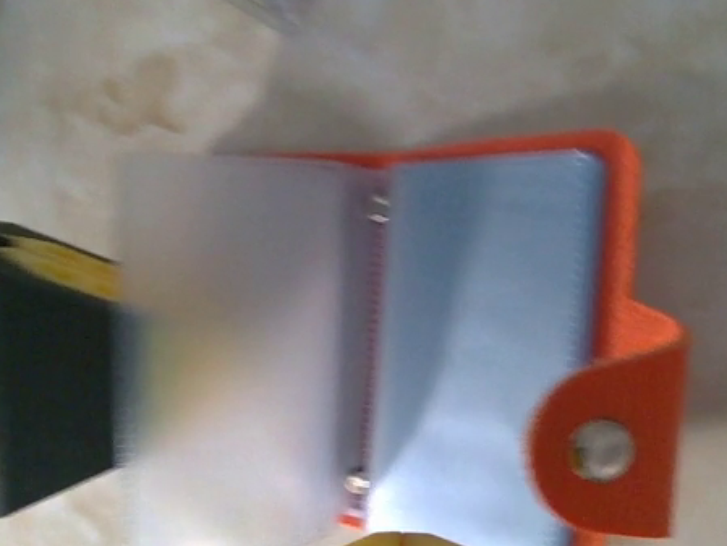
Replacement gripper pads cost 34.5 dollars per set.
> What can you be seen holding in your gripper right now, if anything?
nothing visible
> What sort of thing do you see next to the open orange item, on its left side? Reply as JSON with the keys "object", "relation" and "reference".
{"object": "black and yellow object", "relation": "next to", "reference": "open orange item"}
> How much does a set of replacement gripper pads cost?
34.5 dollars
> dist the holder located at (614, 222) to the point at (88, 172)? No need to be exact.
Approx. 8 inches.
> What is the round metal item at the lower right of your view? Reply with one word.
Snap
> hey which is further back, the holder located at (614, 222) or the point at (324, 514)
The point at (324, 514).
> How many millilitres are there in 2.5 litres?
2500 millilitres
